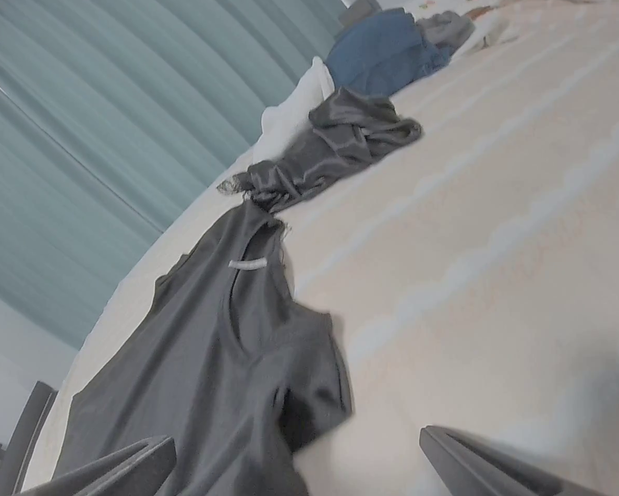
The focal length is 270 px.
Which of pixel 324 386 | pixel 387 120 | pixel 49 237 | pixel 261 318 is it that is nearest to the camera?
pixel 324 386

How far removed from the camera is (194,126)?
1.421 m

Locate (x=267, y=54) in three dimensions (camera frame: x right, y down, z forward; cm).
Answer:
(-20.5, -106.1, 133.7)

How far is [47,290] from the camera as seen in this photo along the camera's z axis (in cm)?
158.0

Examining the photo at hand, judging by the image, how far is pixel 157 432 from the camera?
16.2cm

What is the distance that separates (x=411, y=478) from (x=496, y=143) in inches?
8.16

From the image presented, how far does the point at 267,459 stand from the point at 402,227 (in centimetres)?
14.9

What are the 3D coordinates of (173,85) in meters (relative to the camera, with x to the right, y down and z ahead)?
(-0.713, -0.919, 1.300)

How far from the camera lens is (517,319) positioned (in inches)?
3.45

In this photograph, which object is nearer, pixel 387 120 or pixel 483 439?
pixel 483 439

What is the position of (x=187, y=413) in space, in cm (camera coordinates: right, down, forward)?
(-8.5, 11.3, 15.3)

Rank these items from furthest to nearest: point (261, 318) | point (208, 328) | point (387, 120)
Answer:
point (387, 120)
point (208, 328)
point (261, 318)

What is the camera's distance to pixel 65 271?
5.160 ft

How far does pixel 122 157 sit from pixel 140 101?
1.123ft

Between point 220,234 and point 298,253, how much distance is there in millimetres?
162

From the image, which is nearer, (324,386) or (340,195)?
(324,386)

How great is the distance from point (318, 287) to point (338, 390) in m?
0.078

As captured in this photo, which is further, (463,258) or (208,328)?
(208,328)

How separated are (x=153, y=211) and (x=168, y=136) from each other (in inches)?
18.68

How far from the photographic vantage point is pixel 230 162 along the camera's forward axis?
154.5 centimetres

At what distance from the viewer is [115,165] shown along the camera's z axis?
1.401 metres

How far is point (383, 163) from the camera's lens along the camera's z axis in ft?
0.822

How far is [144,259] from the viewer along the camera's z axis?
1.171 m
